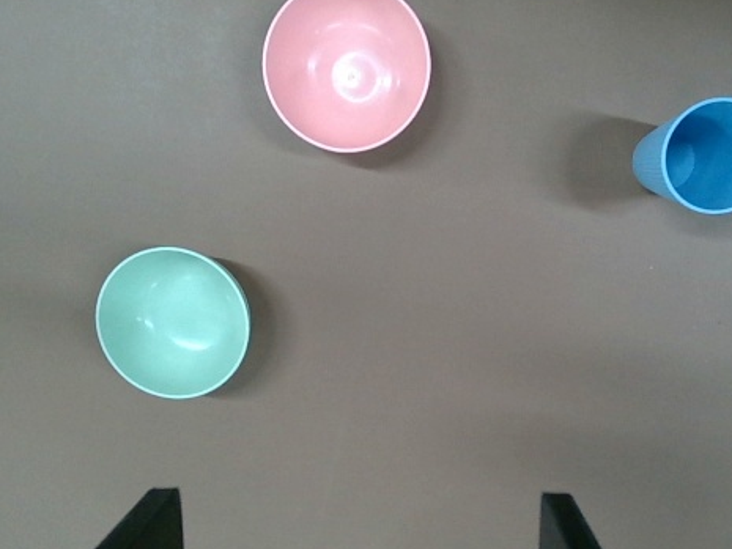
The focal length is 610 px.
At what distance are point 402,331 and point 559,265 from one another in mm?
158

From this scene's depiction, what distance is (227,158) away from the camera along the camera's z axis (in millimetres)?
566

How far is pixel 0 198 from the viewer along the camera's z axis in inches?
23.34

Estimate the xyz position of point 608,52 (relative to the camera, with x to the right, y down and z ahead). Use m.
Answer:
(0.211, -0.194, 0.518)

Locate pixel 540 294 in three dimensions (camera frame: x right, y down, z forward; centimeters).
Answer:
(16.2, 1.9, 55.6)

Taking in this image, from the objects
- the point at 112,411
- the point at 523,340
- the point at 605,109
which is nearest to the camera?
the point at 605,109

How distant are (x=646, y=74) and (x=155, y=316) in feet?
1.634

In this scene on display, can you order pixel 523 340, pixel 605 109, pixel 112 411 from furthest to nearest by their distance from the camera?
1. pixel 112 411
2. pixel 523 340
3. pixel 605 109

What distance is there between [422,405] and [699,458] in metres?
0.274

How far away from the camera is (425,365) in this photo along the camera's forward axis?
0.577m

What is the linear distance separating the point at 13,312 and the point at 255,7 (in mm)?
372

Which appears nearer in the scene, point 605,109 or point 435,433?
point 605,109

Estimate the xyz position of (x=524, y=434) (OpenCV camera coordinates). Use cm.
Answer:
(15.4, 15.6, 57.8)

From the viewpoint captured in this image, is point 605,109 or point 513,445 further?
point 513,445

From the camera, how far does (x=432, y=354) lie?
22.64 inches

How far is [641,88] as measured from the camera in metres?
0.520

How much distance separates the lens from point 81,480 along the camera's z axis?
631 millimetres

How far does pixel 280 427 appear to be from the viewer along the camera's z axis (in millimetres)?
602

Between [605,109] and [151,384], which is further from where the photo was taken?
[151,384]

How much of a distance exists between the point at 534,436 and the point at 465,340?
0.118 m

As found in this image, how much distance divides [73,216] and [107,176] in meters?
0.051

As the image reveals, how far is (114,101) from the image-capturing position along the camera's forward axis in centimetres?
56.8

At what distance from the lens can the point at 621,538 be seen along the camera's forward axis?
1.918 feet
